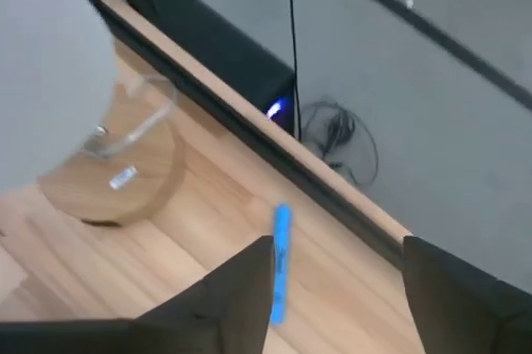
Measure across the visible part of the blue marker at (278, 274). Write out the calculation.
Real span ≈ 12.2 cm
Edges: (276, 324), (283, 204)
Span in pixels = sqrt((283 - 276)^2 + (324 - 204)^2) = 120 px
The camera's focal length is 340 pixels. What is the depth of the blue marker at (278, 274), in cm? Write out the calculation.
Distance from the camera = focal length * real span / span in pixels = 340 * 12.2 / 120 = 34.6 cm
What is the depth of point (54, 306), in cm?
34.7
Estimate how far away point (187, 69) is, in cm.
40.2
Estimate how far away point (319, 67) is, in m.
1.38
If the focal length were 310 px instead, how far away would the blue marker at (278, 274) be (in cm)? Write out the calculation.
Distance from the camera = focal length * real span / span in pixels = 310 * 12.2 / 120 = 31.5 cm
